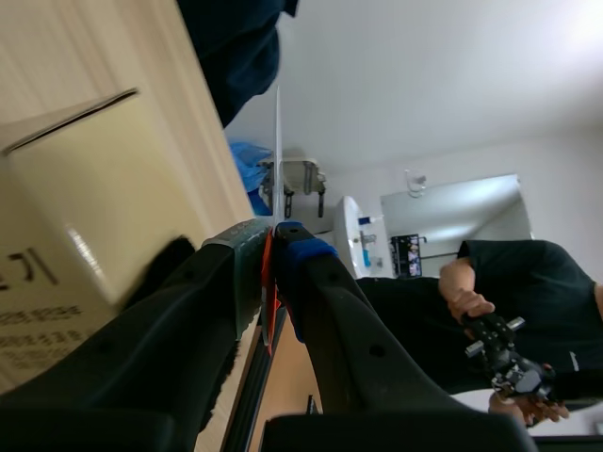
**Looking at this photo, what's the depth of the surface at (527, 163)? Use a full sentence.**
The distance between the lens and the surface at (527, 163) is 232.3 centimeters.

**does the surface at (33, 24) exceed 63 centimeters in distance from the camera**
No

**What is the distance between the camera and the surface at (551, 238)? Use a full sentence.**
Relative to the camera, the surface at (551, 238) sits at a depth of 223.9 centimeters.

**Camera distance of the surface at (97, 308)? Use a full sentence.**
Measured from the camera, the surface at (97, 308) is 16.9 centimeters away.

